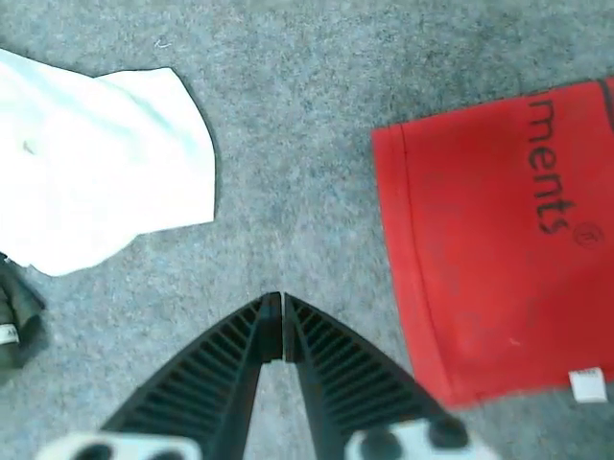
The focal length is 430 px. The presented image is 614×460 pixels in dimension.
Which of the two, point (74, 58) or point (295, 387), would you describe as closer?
point (295, 387)

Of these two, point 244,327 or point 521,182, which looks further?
point 521,182

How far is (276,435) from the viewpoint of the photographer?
252 mm

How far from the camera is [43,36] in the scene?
27.8 centimetres

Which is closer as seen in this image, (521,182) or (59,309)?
(521,182)

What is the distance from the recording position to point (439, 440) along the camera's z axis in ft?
0.243

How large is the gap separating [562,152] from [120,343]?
0.891 feet

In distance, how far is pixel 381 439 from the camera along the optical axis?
0.075 m

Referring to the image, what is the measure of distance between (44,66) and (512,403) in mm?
333

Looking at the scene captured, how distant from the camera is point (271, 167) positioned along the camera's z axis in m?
0.250

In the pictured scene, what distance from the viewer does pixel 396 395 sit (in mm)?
88

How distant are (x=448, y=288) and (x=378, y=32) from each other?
0.145 metres

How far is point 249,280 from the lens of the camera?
254 mm

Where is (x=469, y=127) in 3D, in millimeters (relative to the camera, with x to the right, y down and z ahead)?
(85, -53, 225)

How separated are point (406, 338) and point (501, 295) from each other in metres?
0.053

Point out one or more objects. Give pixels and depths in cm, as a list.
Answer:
- crumpled white shirt [97,183]: 25.3 cm

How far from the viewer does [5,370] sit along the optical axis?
0.841 feet

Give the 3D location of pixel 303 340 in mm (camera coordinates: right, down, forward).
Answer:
(-1, 28, 108)
